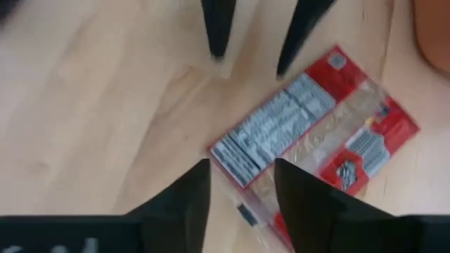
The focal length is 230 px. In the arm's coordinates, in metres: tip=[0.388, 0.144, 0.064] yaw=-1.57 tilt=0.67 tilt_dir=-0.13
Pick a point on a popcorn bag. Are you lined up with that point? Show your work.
Popcorn bag: pixel (332, 125)
Going straight down, the gripper lands at: (227, 178)
Offset right in the image ≈ 0.093 m
Offset up in the image ≈ 0.047 m
Image right, in the arm's axes = (cos(yaw), sin(yaw)) = (cos(-1.57), sin(-1.57)) = (0.001, -1.000)
Image up, in the arm's axes = (-sin(yaw), cos(yaw)) = (1.000, 0.001)
Move = offset right · image right + offset up · image up = 0.093 · (0.001, -1.000) + 0.047 · (1.000, 0.001) = (0.047, -0.093) m
New position = tip + move = (0.388, 0.144) + (0.047, -0.093) = (0.435, 0.051) m
Length of the move = √(0.047² + (-0.093)²) = 0.104 m
Lined up (within 0.02 m)? 0.104 ≥ 0.02, so no
